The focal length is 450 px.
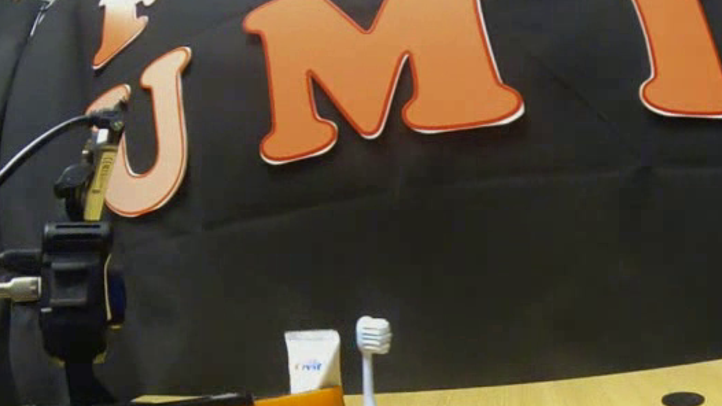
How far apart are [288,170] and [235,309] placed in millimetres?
259

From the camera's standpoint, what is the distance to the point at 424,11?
58.8 cm

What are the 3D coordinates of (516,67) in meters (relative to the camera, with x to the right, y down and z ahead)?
(0.188, -0.214, 0.550)

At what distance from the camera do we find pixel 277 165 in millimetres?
664

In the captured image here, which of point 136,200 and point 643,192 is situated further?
point 136,200

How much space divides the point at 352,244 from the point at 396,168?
0.132 m

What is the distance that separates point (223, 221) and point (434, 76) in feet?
1.283

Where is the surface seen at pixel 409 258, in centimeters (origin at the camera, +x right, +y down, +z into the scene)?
(6.5, 8.2, 59.4)

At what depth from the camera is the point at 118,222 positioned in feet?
2.555

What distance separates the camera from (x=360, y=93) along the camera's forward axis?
620 mm

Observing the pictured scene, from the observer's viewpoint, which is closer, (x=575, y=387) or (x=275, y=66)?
(x=575, y=387)

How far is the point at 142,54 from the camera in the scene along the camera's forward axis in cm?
78.1

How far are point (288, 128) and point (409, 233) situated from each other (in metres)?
0.251

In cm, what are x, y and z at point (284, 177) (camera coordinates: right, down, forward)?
(-10.9, -4.7, 65.9)

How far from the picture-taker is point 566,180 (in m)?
0.530

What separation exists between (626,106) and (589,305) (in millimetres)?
302

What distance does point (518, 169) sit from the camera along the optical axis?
55.0 centimetres

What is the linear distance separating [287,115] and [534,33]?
1.183 ft

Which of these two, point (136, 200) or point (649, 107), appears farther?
point (136, 200)

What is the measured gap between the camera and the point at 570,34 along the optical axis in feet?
1.724

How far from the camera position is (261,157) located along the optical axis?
67.3 centimetres
